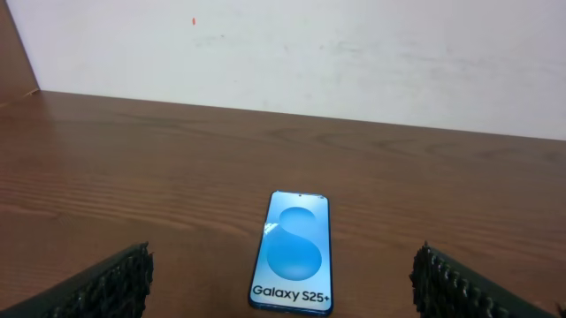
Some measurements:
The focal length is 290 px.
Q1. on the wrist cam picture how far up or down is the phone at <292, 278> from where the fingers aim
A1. 145 mm down

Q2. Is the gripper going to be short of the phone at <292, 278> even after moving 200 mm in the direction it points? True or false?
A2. False

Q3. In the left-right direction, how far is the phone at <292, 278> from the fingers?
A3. 7 mm right

